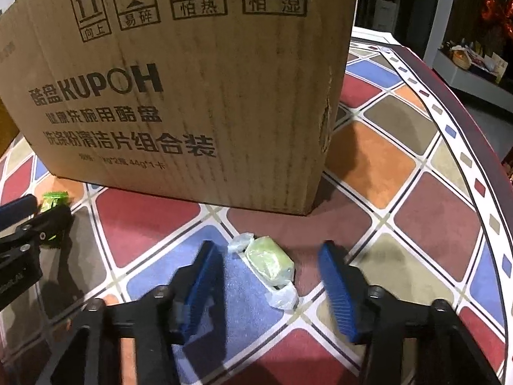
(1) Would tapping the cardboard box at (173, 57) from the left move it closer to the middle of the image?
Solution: yes
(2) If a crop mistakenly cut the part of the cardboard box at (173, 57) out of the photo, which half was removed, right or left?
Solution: left
